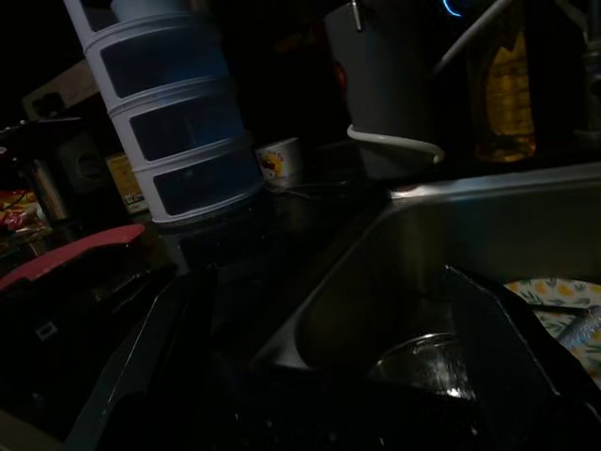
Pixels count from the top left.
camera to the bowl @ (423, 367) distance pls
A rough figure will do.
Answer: The camera is 36 cm from the bowl @ (423, 367).
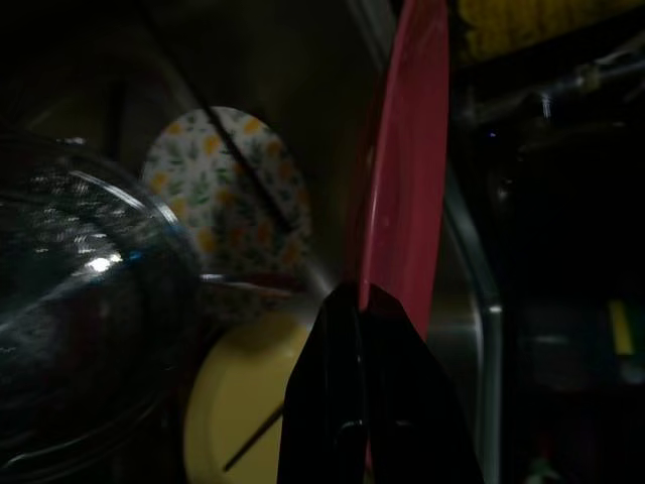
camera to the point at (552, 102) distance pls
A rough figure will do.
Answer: The camera is 35 cm from the point at (552, 102).
